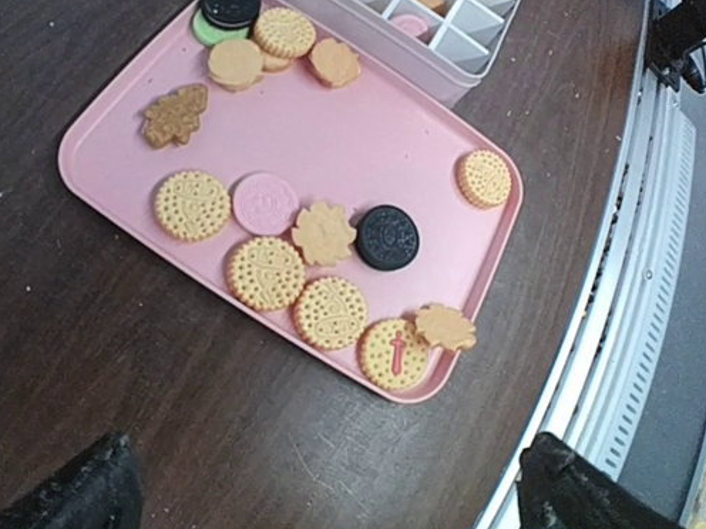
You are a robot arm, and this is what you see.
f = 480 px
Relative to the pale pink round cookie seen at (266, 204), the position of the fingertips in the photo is lower.
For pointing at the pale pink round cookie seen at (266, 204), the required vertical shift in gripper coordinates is down.
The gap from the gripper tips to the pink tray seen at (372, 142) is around 0.288 m.
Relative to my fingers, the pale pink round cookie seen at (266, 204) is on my left.
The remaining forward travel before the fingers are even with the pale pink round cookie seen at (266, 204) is 0.228 m.
